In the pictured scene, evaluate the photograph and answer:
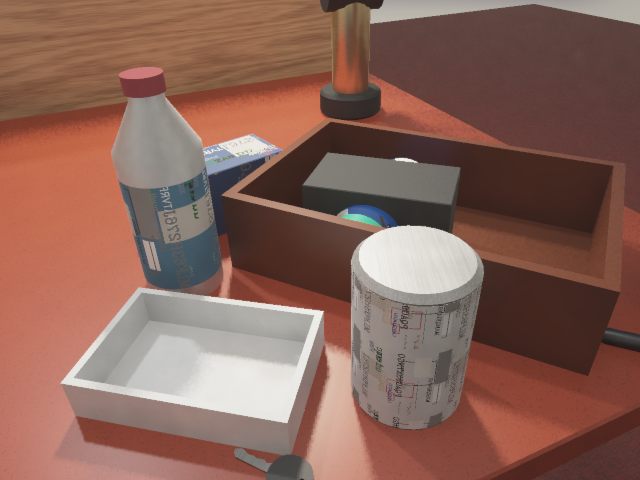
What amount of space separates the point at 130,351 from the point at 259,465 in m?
0.14

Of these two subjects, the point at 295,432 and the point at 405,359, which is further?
the point at 295,432

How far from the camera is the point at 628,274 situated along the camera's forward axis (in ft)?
1.46

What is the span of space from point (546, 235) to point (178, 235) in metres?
0.34

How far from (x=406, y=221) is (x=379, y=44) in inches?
168.57

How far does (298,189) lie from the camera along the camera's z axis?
0.53m

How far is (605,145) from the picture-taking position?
8.178 feet

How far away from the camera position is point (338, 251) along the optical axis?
40.1 centimetres

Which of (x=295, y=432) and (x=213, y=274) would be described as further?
(x=213, y=274)

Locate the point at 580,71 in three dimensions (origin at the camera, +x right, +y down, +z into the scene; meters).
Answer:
(1.804, -1.167, 3.532)

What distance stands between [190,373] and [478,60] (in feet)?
13.06

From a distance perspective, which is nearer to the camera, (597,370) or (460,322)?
(460,322)

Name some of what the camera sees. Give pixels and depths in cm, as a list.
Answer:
- tray (202, 367): 36.6 cm

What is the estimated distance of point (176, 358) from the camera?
374 mm

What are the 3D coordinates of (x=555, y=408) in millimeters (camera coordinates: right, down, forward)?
(153, 110, 332)

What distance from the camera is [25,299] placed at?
1.444 ft

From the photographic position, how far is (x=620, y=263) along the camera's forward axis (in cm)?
33.6

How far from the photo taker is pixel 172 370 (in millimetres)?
364
